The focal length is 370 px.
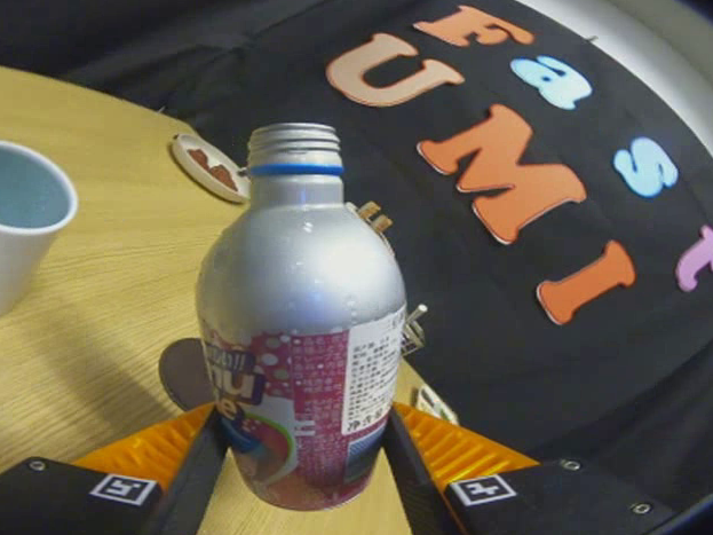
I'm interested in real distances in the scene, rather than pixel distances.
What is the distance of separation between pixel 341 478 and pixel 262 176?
126 millimetres

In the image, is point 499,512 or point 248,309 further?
point 248,309

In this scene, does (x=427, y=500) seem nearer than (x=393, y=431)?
Yes

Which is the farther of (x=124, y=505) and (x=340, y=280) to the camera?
(x=340, y=280)

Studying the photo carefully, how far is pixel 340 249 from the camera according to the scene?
10.2 cm

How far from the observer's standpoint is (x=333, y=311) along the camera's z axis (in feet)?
0.314

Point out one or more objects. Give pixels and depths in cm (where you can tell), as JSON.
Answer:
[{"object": "silver aluminium bottle", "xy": [300, 311], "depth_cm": 9.4}, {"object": "round coaster", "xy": [211, 165]}, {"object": "wooden table", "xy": [70, 358]}]

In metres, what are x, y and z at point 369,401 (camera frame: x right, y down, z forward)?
(0.005, 0.049, 0.112)

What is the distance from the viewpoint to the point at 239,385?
102 millimetres

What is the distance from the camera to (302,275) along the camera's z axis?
9.5 cm

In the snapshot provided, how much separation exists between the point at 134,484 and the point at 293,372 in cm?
5.7

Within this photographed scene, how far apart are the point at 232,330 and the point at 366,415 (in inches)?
2.20

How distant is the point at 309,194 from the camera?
105 mm

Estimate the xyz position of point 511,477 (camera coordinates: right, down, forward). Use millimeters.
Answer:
(44, 63, 76)

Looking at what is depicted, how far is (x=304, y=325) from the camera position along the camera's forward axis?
0.309 ft

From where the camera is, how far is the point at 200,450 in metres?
0.096

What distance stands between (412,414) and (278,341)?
0.074m

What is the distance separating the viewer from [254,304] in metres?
0.094
